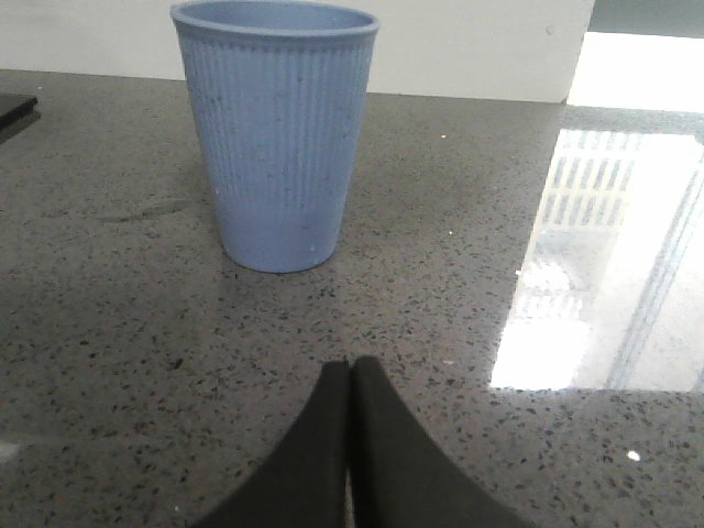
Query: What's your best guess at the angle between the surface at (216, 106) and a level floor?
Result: About 84 degrees
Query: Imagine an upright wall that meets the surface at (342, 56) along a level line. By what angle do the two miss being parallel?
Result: About 5 degrees
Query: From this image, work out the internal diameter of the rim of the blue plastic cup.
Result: About 76 mm
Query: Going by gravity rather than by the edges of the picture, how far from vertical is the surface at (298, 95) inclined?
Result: About 6 degrees
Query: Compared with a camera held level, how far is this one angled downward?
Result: About 32 degrees
